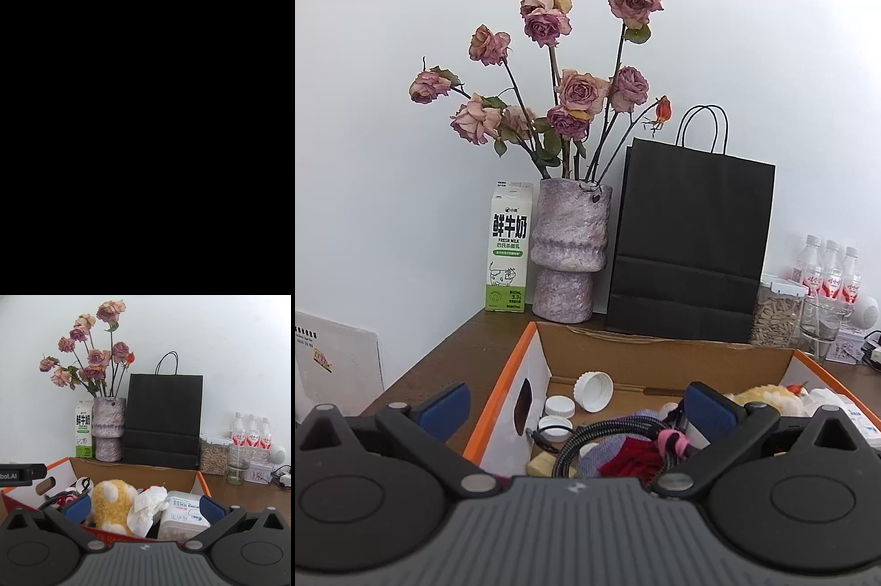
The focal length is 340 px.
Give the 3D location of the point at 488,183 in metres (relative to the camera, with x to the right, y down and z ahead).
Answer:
(-0.203, -0.227, 0.647)

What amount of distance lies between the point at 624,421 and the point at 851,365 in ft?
1.913

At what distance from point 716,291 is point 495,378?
1.255ft

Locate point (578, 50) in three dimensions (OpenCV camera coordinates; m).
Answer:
(-0.016, -0.499, 0.560)

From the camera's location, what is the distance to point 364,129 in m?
0.632

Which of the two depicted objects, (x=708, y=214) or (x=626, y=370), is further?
(x=708, y=214)

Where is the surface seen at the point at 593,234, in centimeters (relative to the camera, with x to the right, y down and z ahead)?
(0.9, -9.5, 54.6)

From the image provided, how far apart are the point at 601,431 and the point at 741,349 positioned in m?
0.220

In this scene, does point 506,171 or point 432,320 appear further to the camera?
point 432,320

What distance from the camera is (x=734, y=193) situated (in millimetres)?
510

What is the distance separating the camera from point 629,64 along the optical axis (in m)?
0.562

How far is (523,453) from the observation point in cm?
22.9

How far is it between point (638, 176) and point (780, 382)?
0.381 metres

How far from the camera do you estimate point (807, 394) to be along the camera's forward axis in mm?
221

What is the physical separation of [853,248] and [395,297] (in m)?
1.081

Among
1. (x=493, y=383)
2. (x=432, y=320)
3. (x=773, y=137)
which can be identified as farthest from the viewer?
(x=432, y=320)

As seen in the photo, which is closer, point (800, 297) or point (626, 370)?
point (626, 370)

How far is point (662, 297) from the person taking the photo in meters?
0.555

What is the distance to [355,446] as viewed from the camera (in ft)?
0.197

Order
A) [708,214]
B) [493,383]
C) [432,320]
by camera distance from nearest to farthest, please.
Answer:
[493,383] < [708,214] < [432,320]

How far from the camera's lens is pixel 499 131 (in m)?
0.459

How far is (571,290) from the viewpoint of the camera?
57.6 centimetres

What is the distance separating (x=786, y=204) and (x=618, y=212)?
0.362 meters
